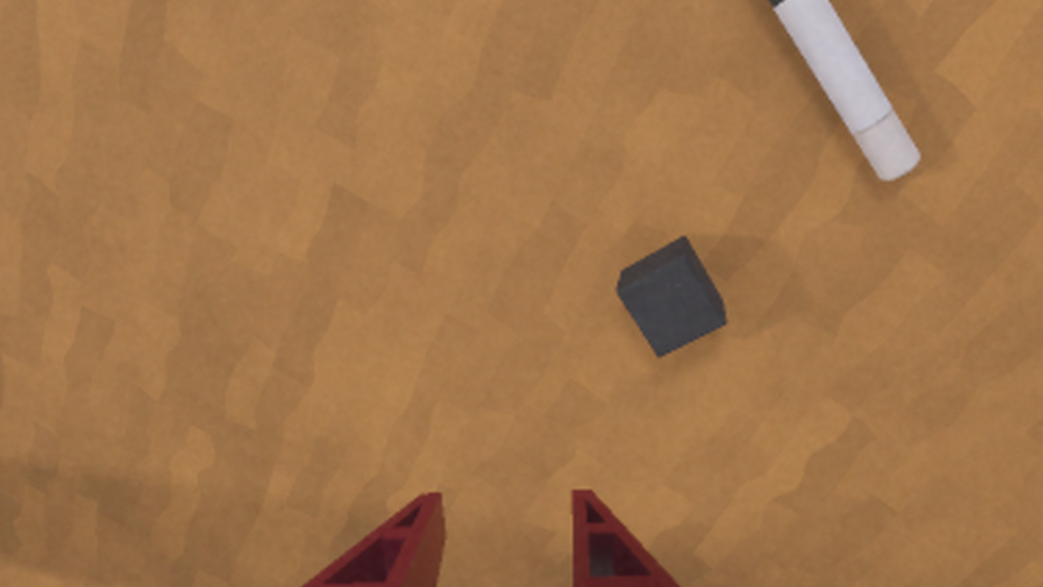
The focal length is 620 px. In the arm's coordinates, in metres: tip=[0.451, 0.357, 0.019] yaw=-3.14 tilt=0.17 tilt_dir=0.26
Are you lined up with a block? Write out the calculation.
Block: pixel (671, 296)
Going straight down, the gripper lands at: (588, 295)
Error right in the image ≈ 0.024 m
Error up in the image ≈ 0.009 m
Image right, in the arm's axes = (cos(yaw), sin(yaw)) = (cos(-3.14), sin(-3.14)) = (-1.000, -0.002)
Image up, in the arm's axes = (-sin(yaw), cos(yaw)) = (0.002, -1.000)
Move = error right · image right + error up · image up = 0.024 · (-1.000, -0.002) + 0.009 · (0.002, -1.000) = (-0.024, -0.009) m
New position = tip + move = (0.451, 0.357) + (-0.024, -0.009) = (0.427, 0.348) m
Distance to move = √((-0.024)² + (-0.009)²) = 0.026 m
Lined up (within 0.02 m)? 0.026 ≥ 0.02, so no
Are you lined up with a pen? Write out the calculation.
Pen: pixel (799, 1)
Going straight down, the gripper lands at: (588, 295)
Error right in the image ≈ 0.047 m
Error up in the image ≈ 0.074 m
Image right, in the arm's axes = (cos(yaw), sin(yaw)) = (cos(-3.14), sin(-3.14)) = (-1.000, -0.002)
Image up, in the arm's axes = (-sin(yaw), cos(yaw)) = (0.002, -1.000)
Move = error right · image right + error up · image up = 0.047 · (-1.000, -0.002) + 0.074 · (0.002, -1.000) = (-0.047, -0.074) m
New position = tip + move = (0.451, 0.357) + (-0.047, -0.074) = (0.404, 0.283) m
Distance to move = √((-0.047)² + (-0.074)²) = 0.088 m
Lined up (within 0.02 m)? 0.088 ≥ 0.02, so no
